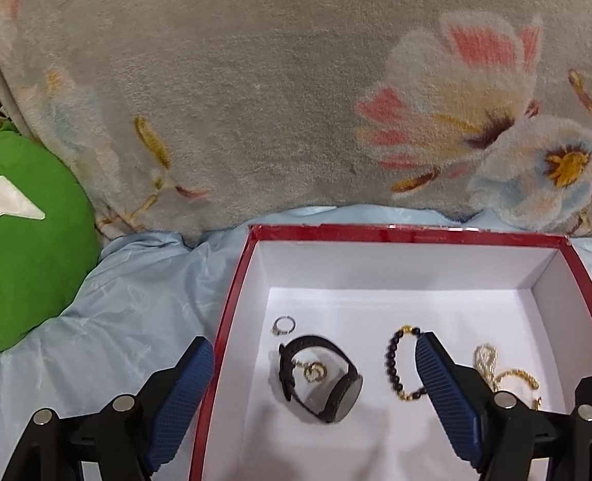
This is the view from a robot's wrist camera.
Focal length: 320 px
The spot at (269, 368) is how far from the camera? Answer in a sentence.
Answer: In this image, the depth of the spot at (269, 368) is roughly 27.4 cm.
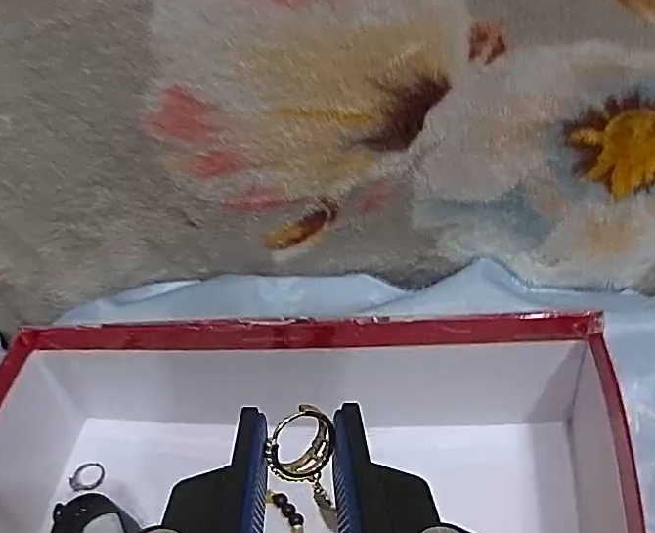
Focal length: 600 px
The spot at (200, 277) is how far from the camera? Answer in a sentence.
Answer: In this image, the depth of the spot at (200, 277) is roughly 41.3 cm.
